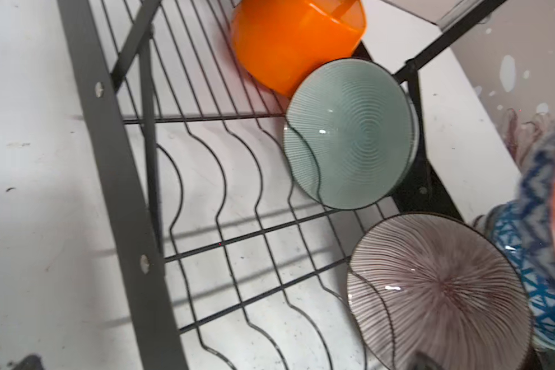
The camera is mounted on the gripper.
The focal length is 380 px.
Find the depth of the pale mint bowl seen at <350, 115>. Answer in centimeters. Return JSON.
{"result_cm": 31.3}
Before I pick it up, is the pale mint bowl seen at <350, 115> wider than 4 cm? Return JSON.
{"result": true}
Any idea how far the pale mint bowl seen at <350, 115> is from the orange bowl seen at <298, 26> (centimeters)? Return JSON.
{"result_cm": 8.0}
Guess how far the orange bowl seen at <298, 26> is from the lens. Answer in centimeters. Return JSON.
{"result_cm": 30.8}
